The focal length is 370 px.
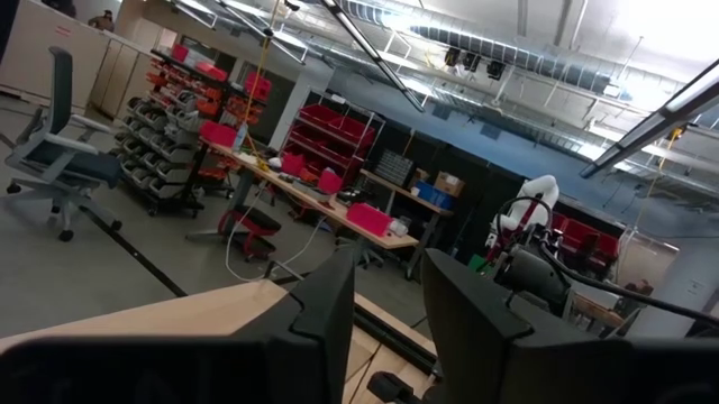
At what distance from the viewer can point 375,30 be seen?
4.475 meters

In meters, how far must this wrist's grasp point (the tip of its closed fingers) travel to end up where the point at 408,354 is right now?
0.810

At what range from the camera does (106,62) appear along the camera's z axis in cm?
426.4

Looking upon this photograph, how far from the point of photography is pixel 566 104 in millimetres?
3900

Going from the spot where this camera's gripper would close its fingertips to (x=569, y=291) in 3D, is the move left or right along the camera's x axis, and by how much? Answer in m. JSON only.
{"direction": "right", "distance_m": 0.200}

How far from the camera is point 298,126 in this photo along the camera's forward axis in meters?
4.967

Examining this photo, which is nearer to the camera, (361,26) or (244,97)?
(244,97)

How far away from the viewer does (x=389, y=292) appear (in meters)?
3.722

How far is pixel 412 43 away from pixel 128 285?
4.005 m

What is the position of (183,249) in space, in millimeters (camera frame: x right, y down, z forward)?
(-1305, 327, 2651)

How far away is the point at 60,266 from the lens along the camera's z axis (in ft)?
6.225

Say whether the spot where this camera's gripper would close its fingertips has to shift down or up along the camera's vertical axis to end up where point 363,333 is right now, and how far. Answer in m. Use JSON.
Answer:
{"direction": "down", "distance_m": 0.288}

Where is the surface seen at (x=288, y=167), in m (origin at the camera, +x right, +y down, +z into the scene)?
(-0.605, -0.306, 2.990)

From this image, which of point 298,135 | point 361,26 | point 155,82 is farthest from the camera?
point 298,135

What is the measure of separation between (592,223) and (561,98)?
1.380m

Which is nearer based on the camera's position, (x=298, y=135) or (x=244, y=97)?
(x=244, y=97)

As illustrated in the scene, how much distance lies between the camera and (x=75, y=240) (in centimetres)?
217.7

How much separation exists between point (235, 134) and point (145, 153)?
87.6 centimetres

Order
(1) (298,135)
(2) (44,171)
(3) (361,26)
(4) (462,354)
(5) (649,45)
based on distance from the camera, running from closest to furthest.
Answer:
(4) (462,354) < (2) (44,171) < (5) (649,45) < (3) (361,26) < (1) (298,135)

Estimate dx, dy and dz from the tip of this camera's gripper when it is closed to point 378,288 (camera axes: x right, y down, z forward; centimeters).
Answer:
(15.2, 82.4, 354.5)

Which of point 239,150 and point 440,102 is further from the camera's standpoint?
point 440,102

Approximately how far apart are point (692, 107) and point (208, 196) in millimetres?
4026

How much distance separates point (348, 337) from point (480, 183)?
4694mm

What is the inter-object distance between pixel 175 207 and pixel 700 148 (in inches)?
187.50

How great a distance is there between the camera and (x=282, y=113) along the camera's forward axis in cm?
523.3

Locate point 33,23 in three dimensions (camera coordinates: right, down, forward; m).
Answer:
(-3.281, -1.819, 3.604)

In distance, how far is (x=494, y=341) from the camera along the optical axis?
6.4 centimetres
